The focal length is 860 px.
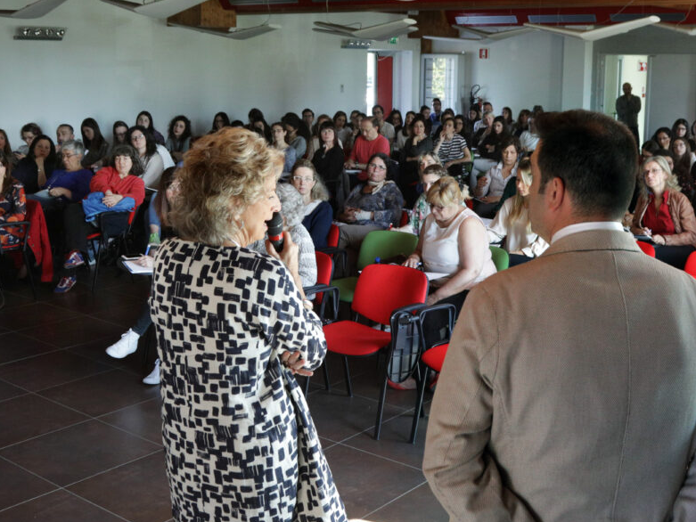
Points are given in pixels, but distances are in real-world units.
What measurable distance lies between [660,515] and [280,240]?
2.49 metres

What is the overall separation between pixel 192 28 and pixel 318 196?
6.28 m

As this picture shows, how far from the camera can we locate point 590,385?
4.61ft

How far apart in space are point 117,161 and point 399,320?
15.0 ft

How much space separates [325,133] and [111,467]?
6.48m

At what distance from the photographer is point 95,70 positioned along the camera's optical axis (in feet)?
42.3

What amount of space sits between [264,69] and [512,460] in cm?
1437

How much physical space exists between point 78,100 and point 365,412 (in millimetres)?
9507

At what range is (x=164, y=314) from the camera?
2.09m

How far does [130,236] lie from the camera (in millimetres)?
8396

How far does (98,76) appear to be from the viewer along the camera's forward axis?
1296cm

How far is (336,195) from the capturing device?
31.5 feet

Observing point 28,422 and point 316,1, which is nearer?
point 28,422

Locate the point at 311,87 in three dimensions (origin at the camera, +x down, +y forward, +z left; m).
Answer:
(-3.24, 16.06, 0.68)

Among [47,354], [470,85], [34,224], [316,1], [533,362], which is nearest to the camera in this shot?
[533,362]

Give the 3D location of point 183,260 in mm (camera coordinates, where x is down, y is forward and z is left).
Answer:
(-2, 2060, 387)

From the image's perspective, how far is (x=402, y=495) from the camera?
3.80 metres

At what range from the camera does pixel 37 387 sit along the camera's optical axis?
17.1 ft

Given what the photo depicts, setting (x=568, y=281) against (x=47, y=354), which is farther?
(x=47, y=354)

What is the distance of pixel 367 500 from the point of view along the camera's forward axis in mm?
3760

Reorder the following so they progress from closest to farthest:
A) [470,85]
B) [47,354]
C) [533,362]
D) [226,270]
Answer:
[533,362], [226,270], [47,354], [470,85]

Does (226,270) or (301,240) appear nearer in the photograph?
(226,270)

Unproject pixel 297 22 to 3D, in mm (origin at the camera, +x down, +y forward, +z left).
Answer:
(-4330, 15590, 918)
